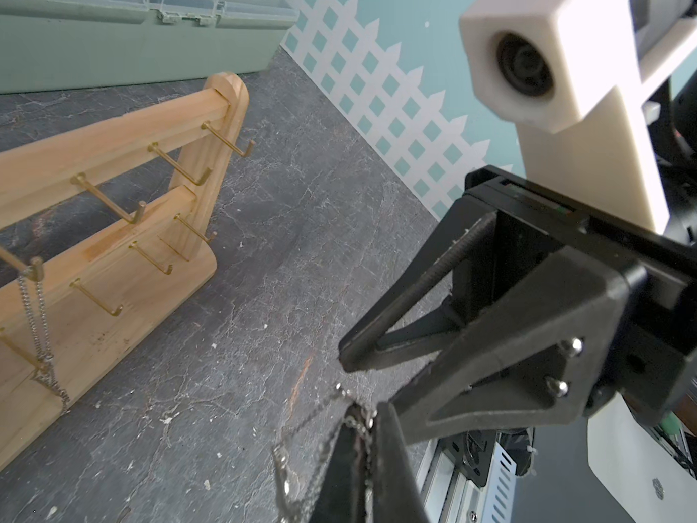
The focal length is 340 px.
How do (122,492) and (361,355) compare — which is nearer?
(361,355)

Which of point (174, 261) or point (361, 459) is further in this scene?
point (174, 261)

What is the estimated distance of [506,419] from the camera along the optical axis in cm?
12.1

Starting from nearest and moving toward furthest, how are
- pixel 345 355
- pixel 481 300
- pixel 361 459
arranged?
1. pixel 361 459
2. pixel 345 355
3. pixel 481 300

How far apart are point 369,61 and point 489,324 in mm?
687

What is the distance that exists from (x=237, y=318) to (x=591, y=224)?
1.028 ft

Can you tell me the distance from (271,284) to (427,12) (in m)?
0.527

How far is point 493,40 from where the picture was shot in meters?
0.080

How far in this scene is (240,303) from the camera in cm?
36.0

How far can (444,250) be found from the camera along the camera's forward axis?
4.95 inches

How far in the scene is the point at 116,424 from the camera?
26.5cm

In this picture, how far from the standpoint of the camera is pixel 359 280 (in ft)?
1.532

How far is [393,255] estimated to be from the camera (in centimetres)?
53.5

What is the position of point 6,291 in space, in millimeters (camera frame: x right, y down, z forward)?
(-183, 14, 194)

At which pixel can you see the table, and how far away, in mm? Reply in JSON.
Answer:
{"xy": [214, 457], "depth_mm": 285}

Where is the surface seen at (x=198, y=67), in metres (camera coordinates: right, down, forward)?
(-0.207, -0.254, 0.465)

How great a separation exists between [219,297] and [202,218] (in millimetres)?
87

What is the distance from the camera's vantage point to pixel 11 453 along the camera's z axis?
0.224 m
